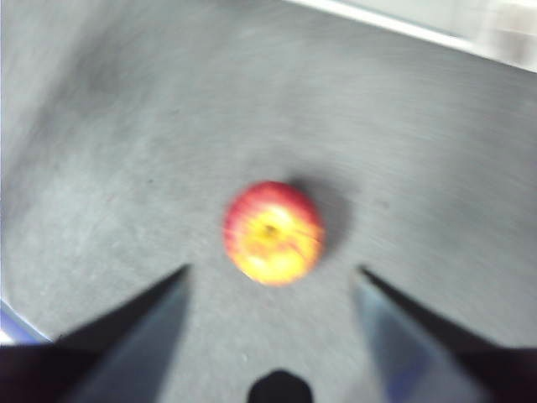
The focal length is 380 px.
What's the distance to the apple at [273, 232] from the camera position? (in inches) A rough figure will do.
11 inches
Tell me if the tool tip is pointed at the apple at [273, 232] with no more than 0.88 inches of miss.
no
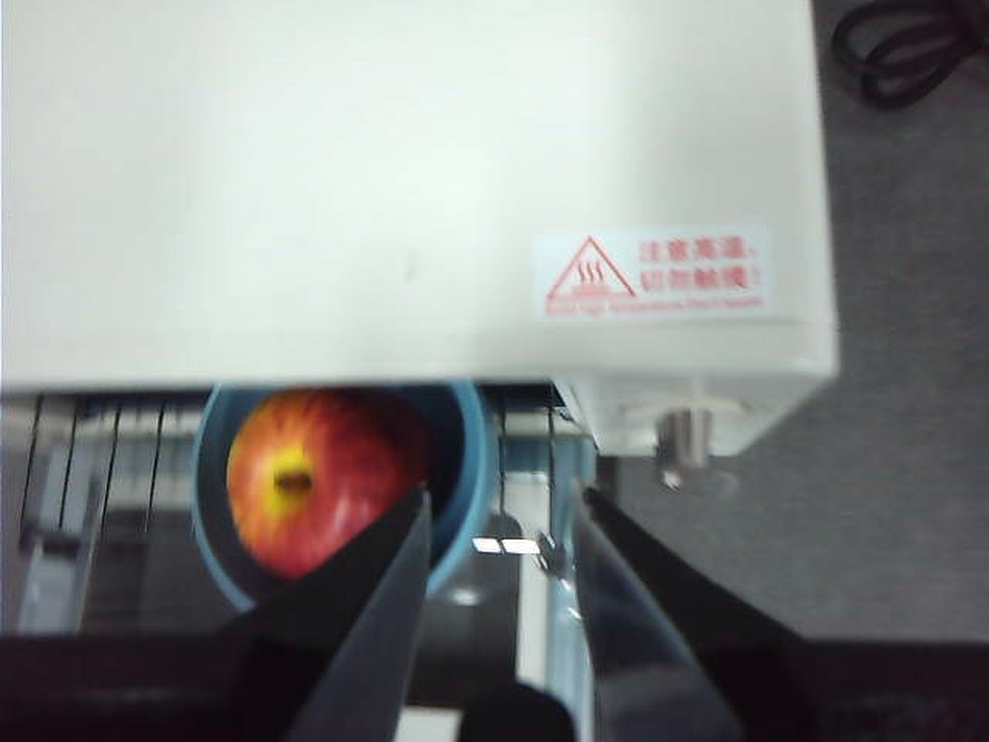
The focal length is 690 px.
What's the distance to the apple at [317, 481] from the camera position? (in inches) A rough figure will do.
10 inches
Tell me if the tool tip is pointed at the apple at [317, 481] with no more than 1.6 inches of miss.
no
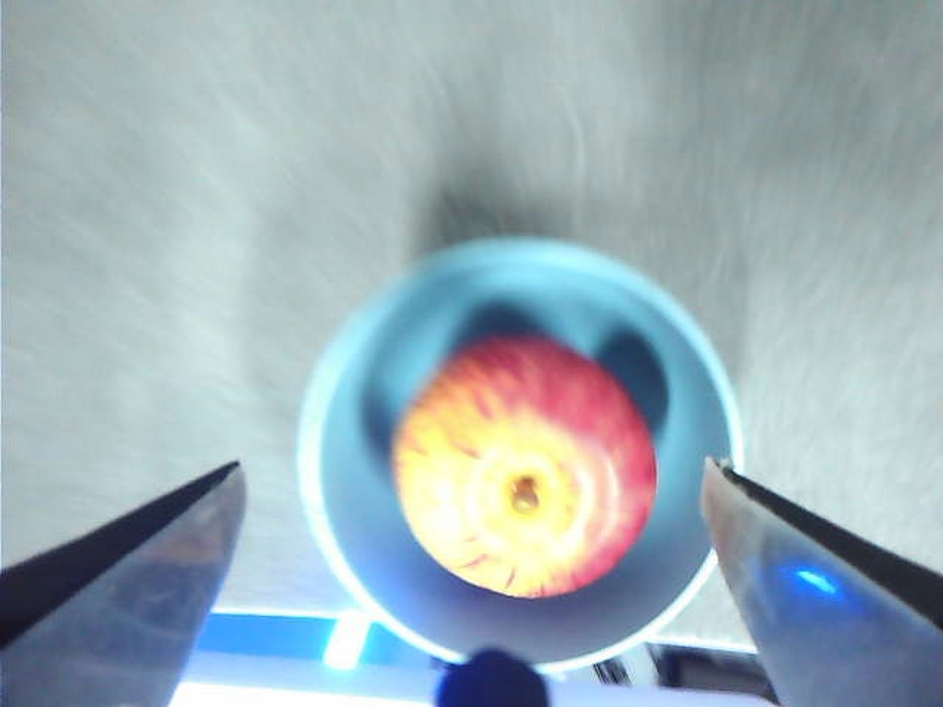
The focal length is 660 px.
What's the distance to the blue bowl at [341, 486] from the camera position? (in inches) A rough figure will do.
8 inches
Tell me if the tool tip is pointed at the apple at [528, 466] with no more than 2 inches of miss.
yes
